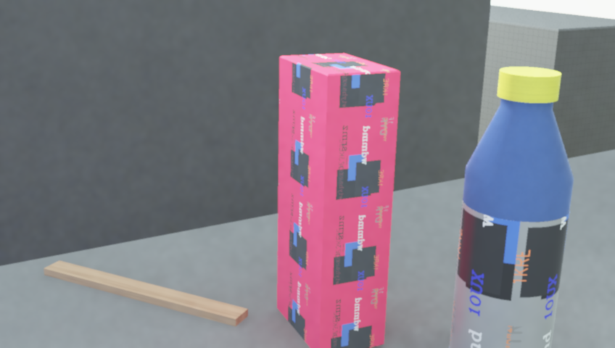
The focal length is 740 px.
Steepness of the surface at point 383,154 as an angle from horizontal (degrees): 90 deg
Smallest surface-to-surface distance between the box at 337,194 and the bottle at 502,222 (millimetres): 41 millimeters
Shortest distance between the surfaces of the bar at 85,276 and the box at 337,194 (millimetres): 21 millimeters
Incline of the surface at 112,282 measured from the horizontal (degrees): 1 deg
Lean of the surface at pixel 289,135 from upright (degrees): 0 deg
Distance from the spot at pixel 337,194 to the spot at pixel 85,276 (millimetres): 218 millimeters
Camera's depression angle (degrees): 17 deg
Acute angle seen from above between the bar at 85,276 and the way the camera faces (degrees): 65 deg
